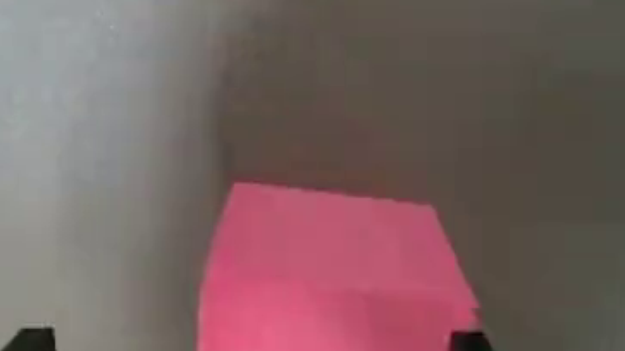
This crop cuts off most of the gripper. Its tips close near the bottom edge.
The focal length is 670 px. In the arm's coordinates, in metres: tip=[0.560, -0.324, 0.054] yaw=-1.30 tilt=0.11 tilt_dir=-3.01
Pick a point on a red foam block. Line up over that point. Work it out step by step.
Red foam block: at (327, 344)
Where the gripper would land: (256, 341)
Gap right in the image ≈ 0.017 m
Gap up in the image ≈ 0.004 m
Image right, in the arm's axes = (cos(yaw), sin(yaw)) = (cos(-1.30), sin(-1.30)) = (0.267, -0.964)
Image up, in the arm's axes = (-sin(yaw), cos(yaw)) = (0.964, 0.267)
Move = gap right × image right + gap up × image up = 0.017 × (0.267, -0.964) + 0.004 × (0.964, 0.267) = (0.008, -0.015) m
New position = tip + move = (0.560, -0.324) + (0.008, -0.015) = (0.568, -0.339) m
Length of the move = √(0.008² + (-0.015)²) = 0.017 m
Already lined up (within 0.02 m)? 0.017 < 0.02, so yes
